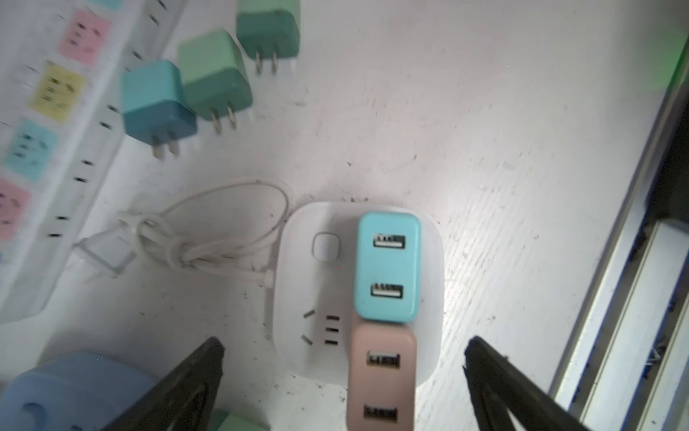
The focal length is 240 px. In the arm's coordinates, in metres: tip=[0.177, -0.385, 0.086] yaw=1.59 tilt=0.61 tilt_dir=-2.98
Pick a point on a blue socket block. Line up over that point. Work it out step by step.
Blue socket block: at (388, 238)
Going straight down, the gripper lands at: (348, 316)
Offset right in the picture ≈ 0.020 m
Offset up in the picture ≈ 0.040 m
Picture right, in the arm's axes = (cos(yaw), sin(yaw)) = (cos(1.59), sin(1.59)) = (-0.019, 1.000)
Picture up, in the arm's axes = (-sin(yaw), cos(yaw)) = (-1.000, -0.019)
Move = offset right × picture right + offset up × picture up = 0.020 × (-0.019, 1.000) + 0.040 × (-1.000, -0.019) = (-0.040, 0.019) m
New position = tip + move = (0.177, -0.385) + (-0.040, 0.019) = (0.137, -0.366) m
Length of the move = √((-0.040)² + 0.019²) = 0.044 m
Already lined up (within 0.02 m)? 0.044 ≥ 0.02, so no
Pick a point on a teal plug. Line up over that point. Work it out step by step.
Teal plug: at (269, 35)
Going straight down, the gripper lands at: (348, 316)
Offset right in the picture ≈ -0.054 m
Offset up in the picture ≈ 0.174 m
Picture right, in the arm's axes = (cos(yaw), sin(yaw)) = (cos(1.59), sin(1.59)) = (-0.019, 1.000)
Picture up, in the arm's axes = (-sin(yaw), cos(yaw)) = (-1.000, -0.019)
Move = offset right × picture right + offset up × picture up = -0.054 × (-0.019, 1.000) + 0.174 × (-1.000, -0.019) = (-0.173, -0.057) m
New position = tip + move = (0.177, -0.385) + (-0.173, -0.057) = (0.004, -0.442) m
Length of the move = √((-0.173)² + (-0.057)²) = 0.182 m
Already lined up (within 0.02 m)? 0.182 ≥ 0.02, so no
